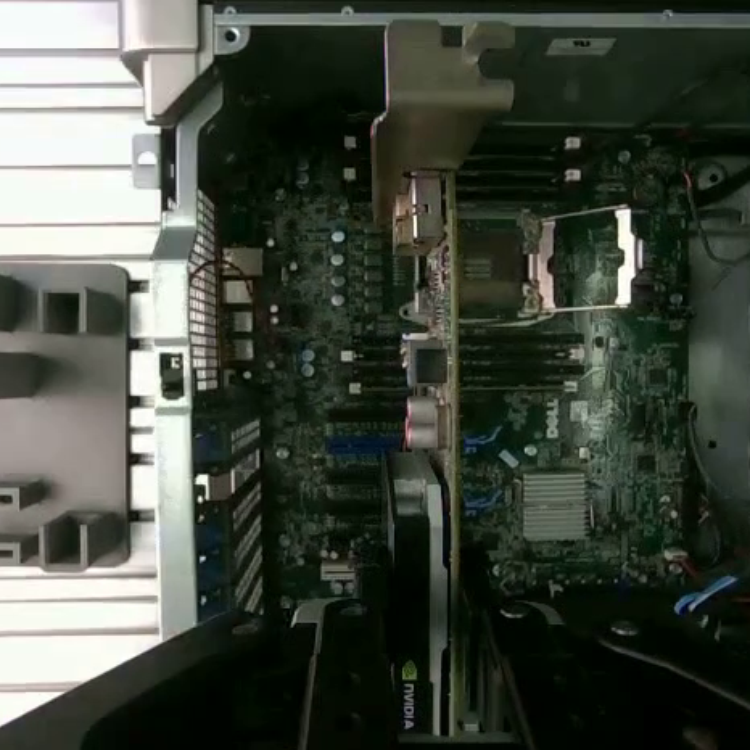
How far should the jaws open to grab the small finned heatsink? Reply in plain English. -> A grasp on the small finned heatsink requires a jaw opening of about 0.044 m.
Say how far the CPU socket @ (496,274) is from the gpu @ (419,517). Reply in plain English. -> As the crow flies, the CPU socket to the gpu is 0.307 m.
